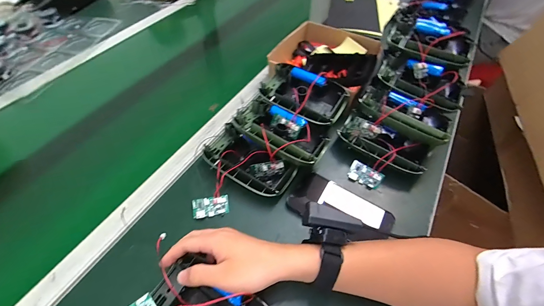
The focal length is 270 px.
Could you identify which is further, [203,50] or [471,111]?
[203,50]

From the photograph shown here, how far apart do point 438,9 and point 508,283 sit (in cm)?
79.3

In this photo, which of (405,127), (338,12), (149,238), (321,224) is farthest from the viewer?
(338,12)

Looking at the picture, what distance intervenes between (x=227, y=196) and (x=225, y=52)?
0.844 meters

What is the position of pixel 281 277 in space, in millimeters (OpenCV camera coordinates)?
(11, 141, 305)

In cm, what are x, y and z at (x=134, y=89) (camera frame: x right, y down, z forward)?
(-38.8, -17.9, 75.9)

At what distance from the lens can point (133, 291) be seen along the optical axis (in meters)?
0.368

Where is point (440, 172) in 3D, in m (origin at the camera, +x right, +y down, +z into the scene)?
(0.295, 0.035, 0.471)

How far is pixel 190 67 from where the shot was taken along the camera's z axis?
1109 mm

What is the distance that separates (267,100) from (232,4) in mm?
2090

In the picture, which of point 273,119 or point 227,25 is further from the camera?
point 227,25

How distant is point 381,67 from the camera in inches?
22.36

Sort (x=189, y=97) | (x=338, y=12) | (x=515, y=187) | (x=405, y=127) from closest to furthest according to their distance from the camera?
(x=405, y=127), (x=515, y=187), (x=338, y=12), (x=189, y=97)

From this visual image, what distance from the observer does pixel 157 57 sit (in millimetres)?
1210

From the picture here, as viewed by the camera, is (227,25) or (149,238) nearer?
(149,238)

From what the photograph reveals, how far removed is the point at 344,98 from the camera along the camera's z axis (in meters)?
0.495

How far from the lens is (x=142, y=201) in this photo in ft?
1.404

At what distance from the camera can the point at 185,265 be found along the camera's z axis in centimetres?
35.3

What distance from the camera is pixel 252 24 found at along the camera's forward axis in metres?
1.061

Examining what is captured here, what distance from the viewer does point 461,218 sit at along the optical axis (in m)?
0.699

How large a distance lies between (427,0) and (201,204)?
0.900 metres

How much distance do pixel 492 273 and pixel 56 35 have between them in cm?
106.9

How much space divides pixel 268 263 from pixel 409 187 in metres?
0.297
